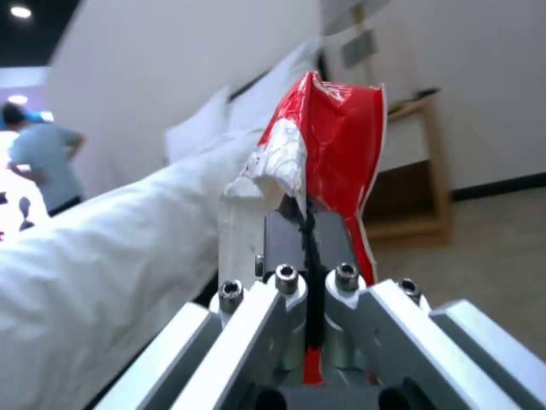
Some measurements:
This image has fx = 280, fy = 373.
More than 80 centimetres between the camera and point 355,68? Yes.
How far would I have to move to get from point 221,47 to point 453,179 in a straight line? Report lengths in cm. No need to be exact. Around 147 centimetres.
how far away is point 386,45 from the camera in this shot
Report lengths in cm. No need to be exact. Close to 145 centimetres.
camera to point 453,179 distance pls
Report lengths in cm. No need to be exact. Looks like 138 centimetres.
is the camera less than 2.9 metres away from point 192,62 Yes.
